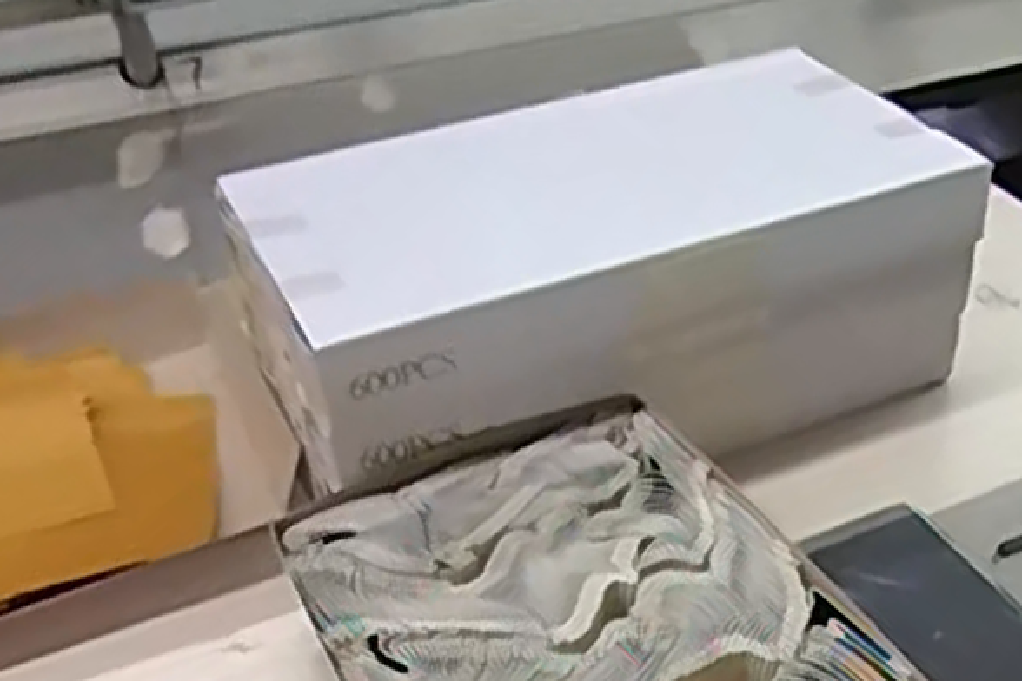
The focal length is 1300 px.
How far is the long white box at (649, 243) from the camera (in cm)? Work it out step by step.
Endpoints: (252, 347), (991, 183)
True size: about 35.7 cm
Size in the image = sqrt((991 - 252)^2 + (347 - 183)^2) = 757 px
Distance = focal length * true size / size in the image = 1300 * 35.7 / 757 = 61.3 cm
